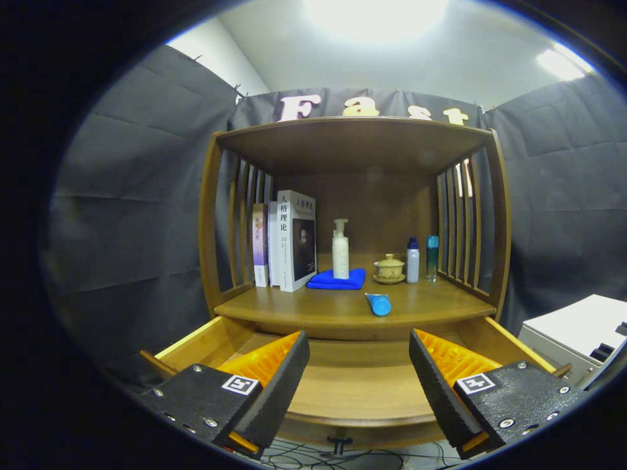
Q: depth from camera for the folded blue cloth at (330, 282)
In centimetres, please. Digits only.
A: 51.0
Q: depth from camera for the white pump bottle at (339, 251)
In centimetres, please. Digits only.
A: 55.4
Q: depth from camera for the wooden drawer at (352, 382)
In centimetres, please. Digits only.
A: 27.3
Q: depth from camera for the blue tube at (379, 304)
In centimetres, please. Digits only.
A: 31.9
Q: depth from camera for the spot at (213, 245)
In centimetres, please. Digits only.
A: 37.5
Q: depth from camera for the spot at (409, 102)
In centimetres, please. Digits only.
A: 104.4
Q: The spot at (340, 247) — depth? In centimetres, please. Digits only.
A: 55.4
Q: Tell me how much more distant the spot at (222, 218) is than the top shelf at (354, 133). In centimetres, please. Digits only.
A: 63.9
